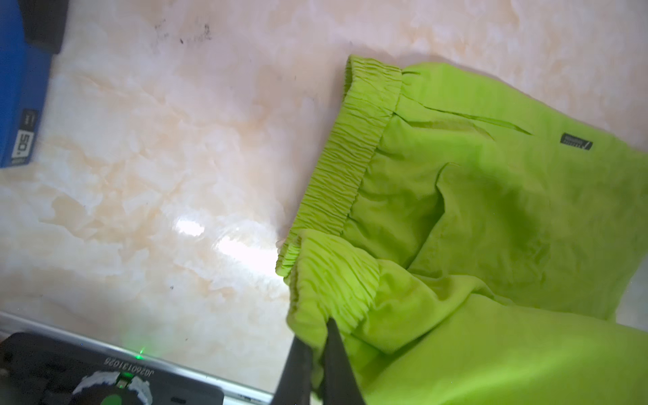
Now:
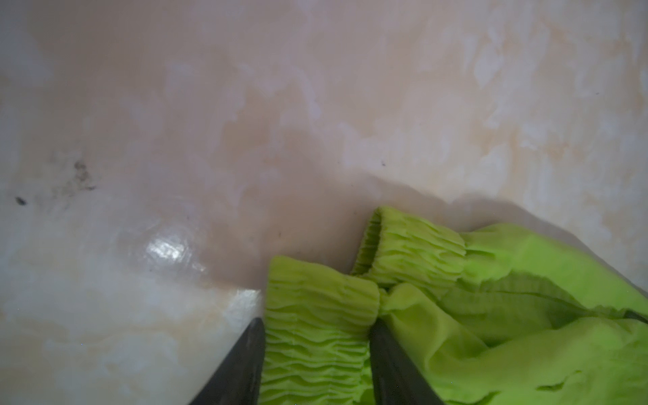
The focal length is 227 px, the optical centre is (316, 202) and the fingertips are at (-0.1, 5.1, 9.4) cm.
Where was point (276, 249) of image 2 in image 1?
[293, 87]
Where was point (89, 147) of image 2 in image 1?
[211, 16]
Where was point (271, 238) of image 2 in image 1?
[290, 80]
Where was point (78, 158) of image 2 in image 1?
[206, 22]
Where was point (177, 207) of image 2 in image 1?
[245, 54]
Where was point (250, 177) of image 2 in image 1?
[281, 41]
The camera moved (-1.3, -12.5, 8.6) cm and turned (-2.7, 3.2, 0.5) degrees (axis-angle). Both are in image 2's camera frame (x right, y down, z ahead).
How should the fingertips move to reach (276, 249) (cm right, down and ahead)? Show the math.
Same point in image 1: (293, 87)
Lens distortion: small, but non-square pixels can throw off triangulation
Depth ≈ 10.7 cm
Right of the camera = (x - centre x) × depth / focal length = (276 - 316) × 10.7 / 227 = -1.9 cm
Down from the camera = (y - centre y) × depth / focal length = (249 - 202) × 10.7 / 227 = 2.2 cm
Offset = (right, down, depth) - fingertips = (-1.9, 2.2, 10.7) - (-0.1, 5.1, 9.4) = (-1.8, -2.9, 1.3) cm
Between the fingers? no
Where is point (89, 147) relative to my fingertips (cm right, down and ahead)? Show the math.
Same point in image 1: (211, 16)
Lens distortion: small, but non-square pixels can throw off triangulation
Depth ≈ 8.0 cm
Right of the camera = (x - centre x) × depth / focal length = (89 - 316) × 8.0 / 227 = -8.0 cm
Down from the camera = (y - centre y) × depth / focal length = (147 - 202) × 8.0 / 227 = -1.9 cm
Offset = (right, down, depth) - fingertips = (-8.0, -1.9, 8.0) - (-0.1, 5.1, 9.4) = (-7.9, -7.0, -1.4) cm
Between the fingers? no
